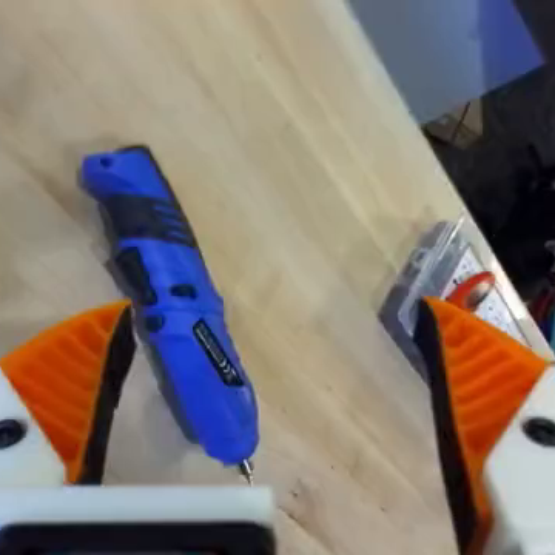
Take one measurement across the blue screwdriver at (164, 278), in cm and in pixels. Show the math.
True size: about 20.2 cm
Opposite edges: (114, 152), (239, 464)
Apparent size = sqrt((239 - 114)^2 + (464 - 152)^2) = 336 px
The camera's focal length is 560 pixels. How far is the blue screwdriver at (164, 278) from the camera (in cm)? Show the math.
Distance = focal length * true size / apparent size = 560 * 20.2 / 336 = 33.7 cm
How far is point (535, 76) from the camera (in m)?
2.354
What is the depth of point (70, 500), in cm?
9.6
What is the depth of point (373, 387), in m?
0.479
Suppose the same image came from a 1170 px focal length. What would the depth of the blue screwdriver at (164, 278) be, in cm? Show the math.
Distance = focal length * true size / apparent size = 1170 * 20.2 / 336 = 70.3 cm
